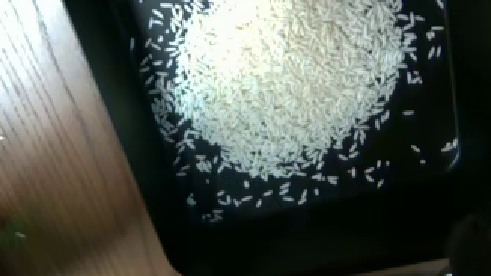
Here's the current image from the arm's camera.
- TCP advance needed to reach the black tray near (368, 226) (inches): 6
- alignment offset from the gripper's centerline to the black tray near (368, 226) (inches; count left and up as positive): -4, -6
